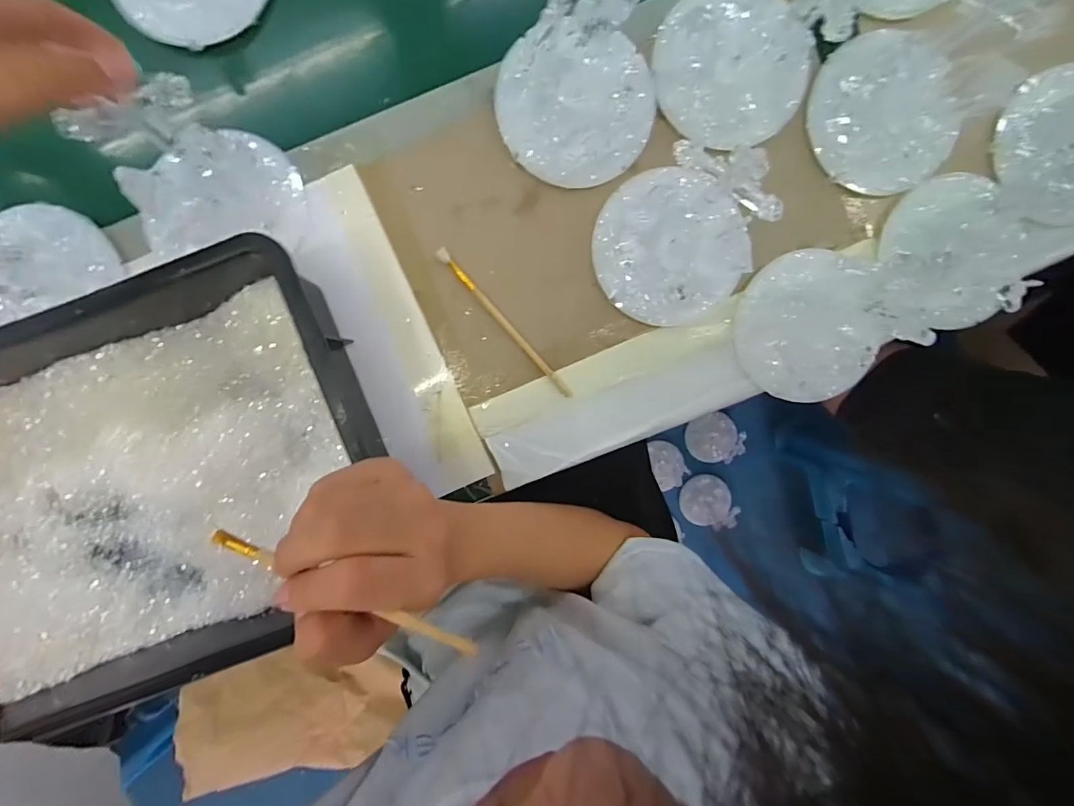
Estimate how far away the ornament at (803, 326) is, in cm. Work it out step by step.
Opposite edges: (732, 330), (890, 330)
Physical size parallel to the image plane ~ 13.7 cm
Apparent size = 890 - 732 = 158 px
Focal length ~ 460 px
Distance = focal length * physical size / apparent size = 460 * 13.7 / 158 = 39.9 cm
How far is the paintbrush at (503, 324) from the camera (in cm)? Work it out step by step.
Opposite edges: (438, 250), (571, 396)
Physical size parallel to the image plane ~ 17.3 cm
Apparent size = sqrt((571 - 438)**2 + (396 - 250)**2) = 197 px
Distance = focal length * physical size / apparent size = 460 * 17.3 / 197 = 40.4 cm
